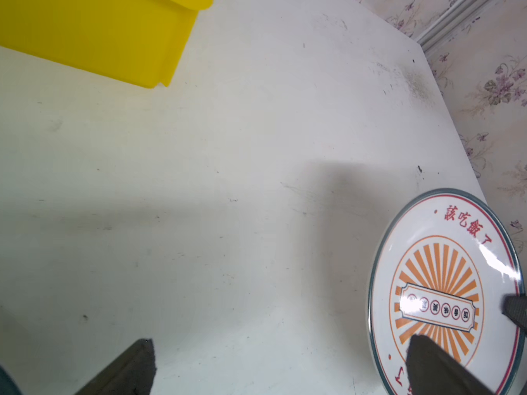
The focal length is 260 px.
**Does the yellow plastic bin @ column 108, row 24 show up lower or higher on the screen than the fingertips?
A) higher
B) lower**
A

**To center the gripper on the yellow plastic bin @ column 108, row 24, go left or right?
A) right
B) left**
B

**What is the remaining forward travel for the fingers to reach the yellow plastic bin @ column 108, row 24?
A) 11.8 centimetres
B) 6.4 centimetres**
A

